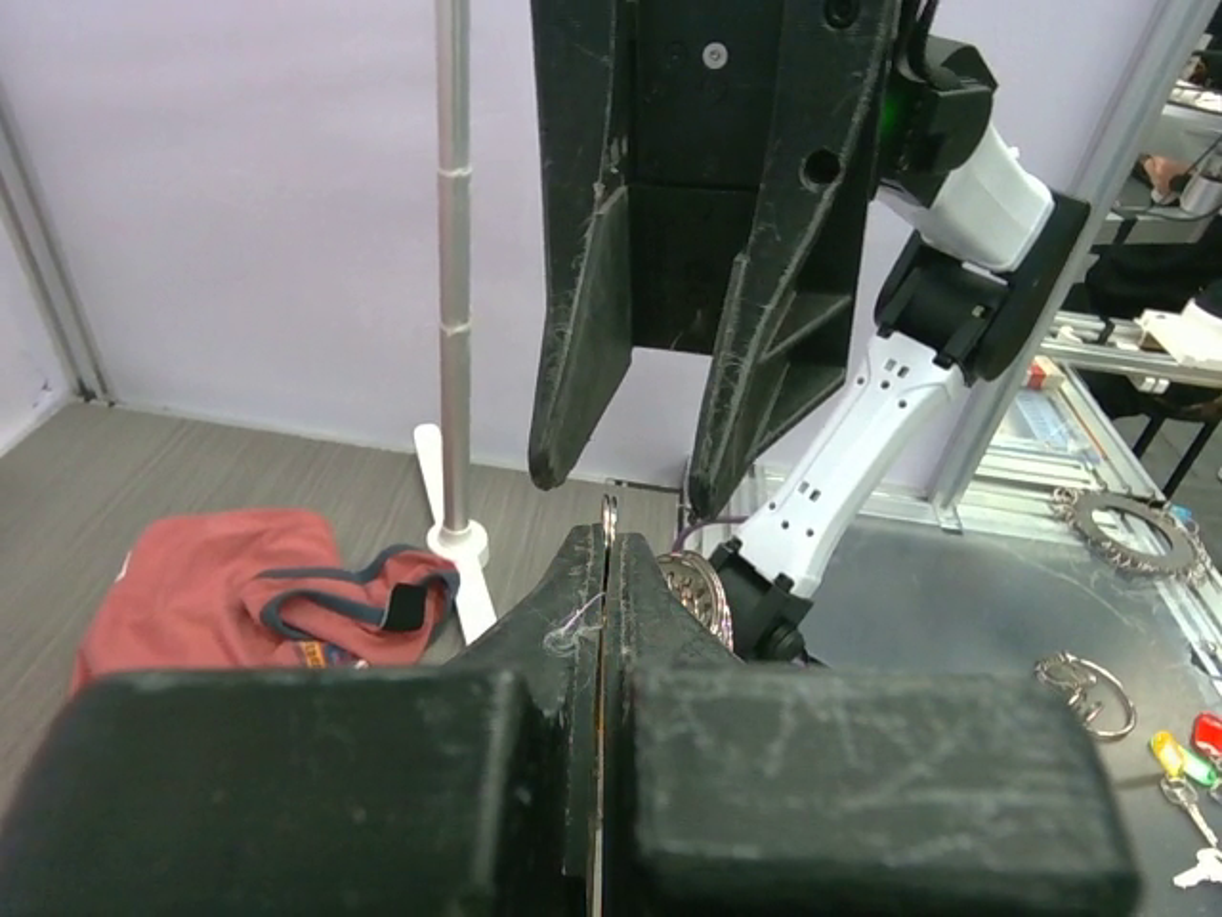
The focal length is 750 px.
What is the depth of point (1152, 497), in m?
0.904
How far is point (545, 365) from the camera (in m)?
0.171
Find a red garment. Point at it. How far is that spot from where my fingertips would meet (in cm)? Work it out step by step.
Where the fingertips would meet: pixel (600, 547), depth ≈ 14.9 cm
Red garment: pixel (205, 591), depth ≈ 60.7 cm
Ahead = object depth − fingertip depth = 60.7 − 14.9 = 45.8 cm
Right of the fingertips ≈ -33.0 cm
Down from the fingertips ≈ 8.9 cm
Total distance = √(ahead² + right² + down²) = √(45.8² + (-33.0)² + 8.9²) = 57.1 cm
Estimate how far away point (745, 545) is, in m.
0.544
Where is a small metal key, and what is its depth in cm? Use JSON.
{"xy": [1177, 791], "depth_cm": 59.1}
